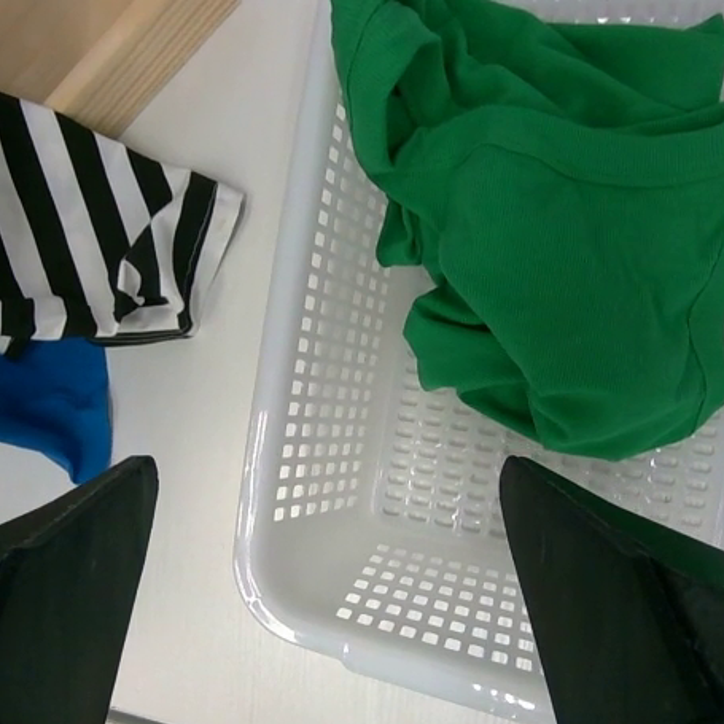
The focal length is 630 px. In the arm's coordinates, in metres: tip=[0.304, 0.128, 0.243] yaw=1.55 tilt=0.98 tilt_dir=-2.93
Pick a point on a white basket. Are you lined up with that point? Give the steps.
White basket: at (344, 607)
Where the gripper would land, going straight down: (456, 447)
Gap right in the picture ≈ -0.043 m
Gap up in the picture ≈ -0.074 m
Picture right, in the arm's axes = (cos(yaw), sin(yaw)) = (cos(1.55), sin(1.55)) = (0.021, 1.000)
Picture up, in the arm's axes = (-sin(yaw), cos(yaw)) = (-1.000, 0.021)
Move = gap right × picture right + gap up × picture up = -0.043 × (0.021, 1.000) + (-0.074) × (-1.000, 0.021) = (0.073, -0.045) m
Target = tip + move = (0.304, 0.128) + (0.073, -0.045) = (0.377, 0.083) m
Length of the move = √(0.073² + (-0.045)²) = 0.086 m
Lined up (within 0.02 m)? 0.086 ≥ 0.02, so no
